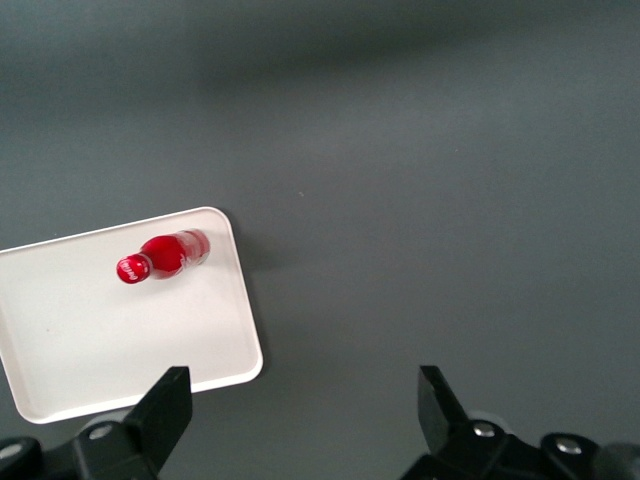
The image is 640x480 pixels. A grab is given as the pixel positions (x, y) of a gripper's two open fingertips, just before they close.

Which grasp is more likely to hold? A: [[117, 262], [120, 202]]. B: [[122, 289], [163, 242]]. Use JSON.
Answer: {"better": "B", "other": "slips"}

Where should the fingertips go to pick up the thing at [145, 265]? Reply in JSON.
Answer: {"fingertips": [[142, 240], [160, 283]]}

